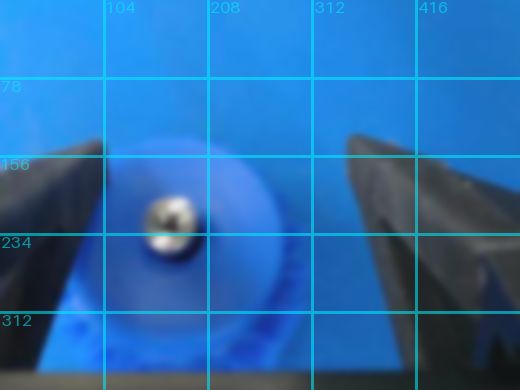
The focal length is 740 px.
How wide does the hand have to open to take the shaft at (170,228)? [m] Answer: 0.012
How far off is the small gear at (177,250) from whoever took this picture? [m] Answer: 0.154
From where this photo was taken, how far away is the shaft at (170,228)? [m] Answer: 0.156
